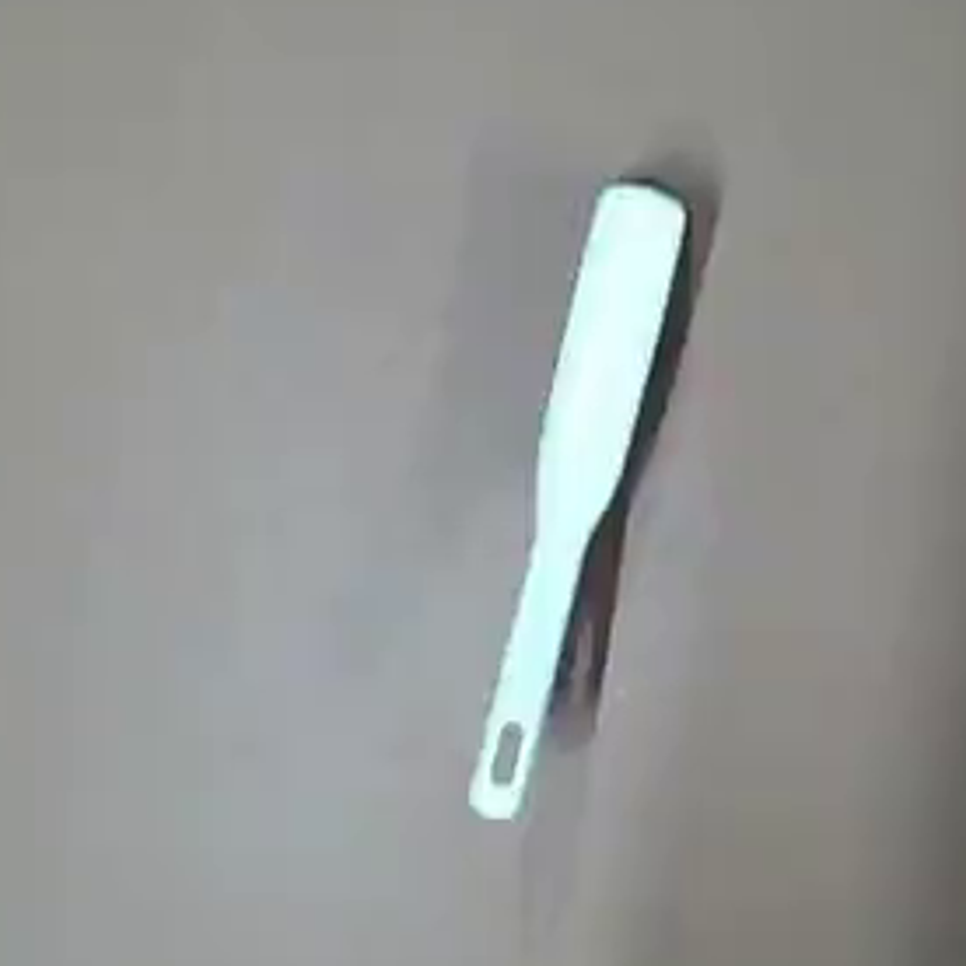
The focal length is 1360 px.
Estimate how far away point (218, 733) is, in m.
0.678
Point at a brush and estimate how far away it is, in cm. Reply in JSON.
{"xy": [575, 481], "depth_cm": 58.7}
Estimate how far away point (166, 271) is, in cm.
64.0
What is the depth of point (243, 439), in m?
0.651
